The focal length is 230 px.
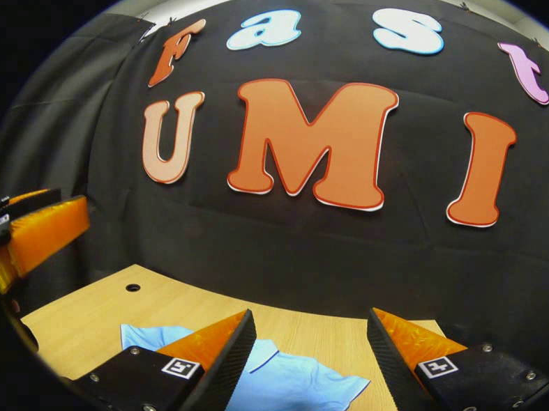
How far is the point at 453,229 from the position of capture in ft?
1.238

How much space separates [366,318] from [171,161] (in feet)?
2.439

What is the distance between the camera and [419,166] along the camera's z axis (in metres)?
0.389

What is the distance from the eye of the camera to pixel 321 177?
0.458m

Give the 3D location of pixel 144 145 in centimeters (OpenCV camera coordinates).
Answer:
(-44.3, -22.7, 63.0)

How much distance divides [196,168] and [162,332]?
47.1 cm

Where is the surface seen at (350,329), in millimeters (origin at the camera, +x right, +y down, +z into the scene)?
(184, 362, 466)

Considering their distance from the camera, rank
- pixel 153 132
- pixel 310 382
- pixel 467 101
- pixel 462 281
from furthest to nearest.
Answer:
pixel 153 132 → pixel 462 281 → pixel 467 101 → pixel 310 382

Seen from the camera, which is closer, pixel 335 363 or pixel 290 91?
pixel 335 363

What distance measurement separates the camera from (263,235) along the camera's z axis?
52.8 cm

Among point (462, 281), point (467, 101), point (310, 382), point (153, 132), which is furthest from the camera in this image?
point (153, 132)

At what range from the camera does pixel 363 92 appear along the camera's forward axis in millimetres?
410

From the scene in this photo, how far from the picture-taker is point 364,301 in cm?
48.7

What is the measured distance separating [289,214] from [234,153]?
0.211 meters

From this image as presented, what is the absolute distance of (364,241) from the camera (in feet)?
1.486

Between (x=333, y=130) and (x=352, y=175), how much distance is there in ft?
0.389

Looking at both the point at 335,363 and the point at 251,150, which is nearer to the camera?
the point at 335,363

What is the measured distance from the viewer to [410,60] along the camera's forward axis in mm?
363

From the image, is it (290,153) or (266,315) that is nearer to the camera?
(290,153)

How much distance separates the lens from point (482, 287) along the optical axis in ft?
1.181

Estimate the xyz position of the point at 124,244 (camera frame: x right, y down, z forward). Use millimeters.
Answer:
(-588, 154, 709)

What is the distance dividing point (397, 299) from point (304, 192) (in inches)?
15.26

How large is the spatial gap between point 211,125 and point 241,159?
0.480 ft
